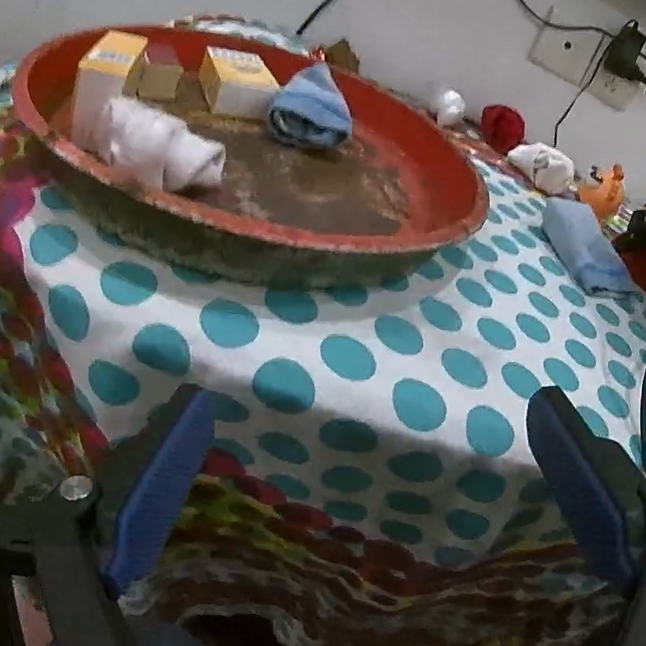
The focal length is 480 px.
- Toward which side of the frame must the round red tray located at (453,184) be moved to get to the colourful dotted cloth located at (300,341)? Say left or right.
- left
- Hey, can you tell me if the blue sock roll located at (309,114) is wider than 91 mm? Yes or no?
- no
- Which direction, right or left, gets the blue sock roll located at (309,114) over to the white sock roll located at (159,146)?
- left
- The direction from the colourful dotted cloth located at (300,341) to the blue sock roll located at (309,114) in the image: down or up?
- up
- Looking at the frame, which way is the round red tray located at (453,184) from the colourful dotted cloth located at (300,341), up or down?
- up
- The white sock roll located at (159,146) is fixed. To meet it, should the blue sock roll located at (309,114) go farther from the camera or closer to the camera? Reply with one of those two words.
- closer
